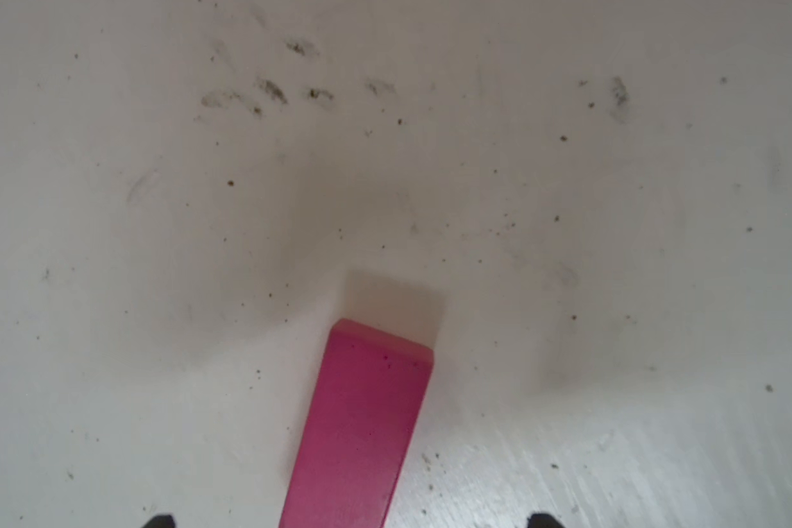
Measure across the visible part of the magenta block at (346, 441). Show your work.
Actual size ~ 2.9 cm
Edges: (304, 428), (404, 460)
Size in the image = sqrt((404 - 304)**2 + (460 - 428)**2) = 105 px
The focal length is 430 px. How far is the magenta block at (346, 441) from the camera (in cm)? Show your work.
Distance = focal length * actual size / size in the image = 430 * 2.9 / 105 = 11.9 cm
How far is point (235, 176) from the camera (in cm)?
13.4
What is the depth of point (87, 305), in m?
0.15
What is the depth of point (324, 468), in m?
0.12
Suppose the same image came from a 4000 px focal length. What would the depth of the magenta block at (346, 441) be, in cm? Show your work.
Distance = focal length * actual size / size in the image = 4000 * 2.9 / 105 = 110.5 cm
